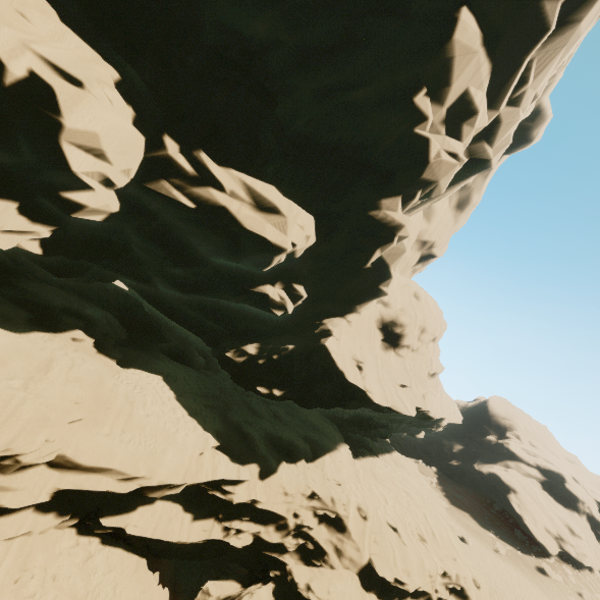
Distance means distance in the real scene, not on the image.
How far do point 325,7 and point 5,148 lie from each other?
38.5ft

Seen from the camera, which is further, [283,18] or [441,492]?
[441,492]

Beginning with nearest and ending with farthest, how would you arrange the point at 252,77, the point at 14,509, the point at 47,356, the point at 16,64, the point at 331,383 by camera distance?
the point at 16,64
the point at 14,509
the point at 47,356
the point at 252,77
the point at 331,383

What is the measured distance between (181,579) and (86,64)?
22518mm

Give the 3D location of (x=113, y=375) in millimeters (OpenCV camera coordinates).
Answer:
(-8576, 3473, 14696)

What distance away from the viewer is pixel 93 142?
8.87 meters

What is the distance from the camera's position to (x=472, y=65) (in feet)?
47.9

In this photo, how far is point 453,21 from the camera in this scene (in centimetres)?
1304

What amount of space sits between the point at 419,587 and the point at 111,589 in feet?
49.6

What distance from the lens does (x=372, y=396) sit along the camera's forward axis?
1682cm

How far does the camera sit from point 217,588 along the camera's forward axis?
1476 cm

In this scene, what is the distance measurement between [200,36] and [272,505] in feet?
68.7

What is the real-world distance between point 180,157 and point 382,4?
9.42 m

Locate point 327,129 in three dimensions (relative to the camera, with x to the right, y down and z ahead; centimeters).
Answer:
(127, -791, 1536)

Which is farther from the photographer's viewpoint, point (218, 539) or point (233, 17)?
point (218, 539)

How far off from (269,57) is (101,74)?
696cm

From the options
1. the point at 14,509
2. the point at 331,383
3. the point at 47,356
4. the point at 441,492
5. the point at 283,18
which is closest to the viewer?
the point at 14,509

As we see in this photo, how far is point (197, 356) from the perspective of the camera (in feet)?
149

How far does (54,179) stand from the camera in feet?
32.2

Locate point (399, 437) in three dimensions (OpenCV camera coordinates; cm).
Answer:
(2341, 3238, 7672)

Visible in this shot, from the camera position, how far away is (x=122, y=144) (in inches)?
383

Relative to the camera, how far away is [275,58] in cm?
1356

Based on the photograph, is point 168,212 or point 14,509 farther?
point 168,212
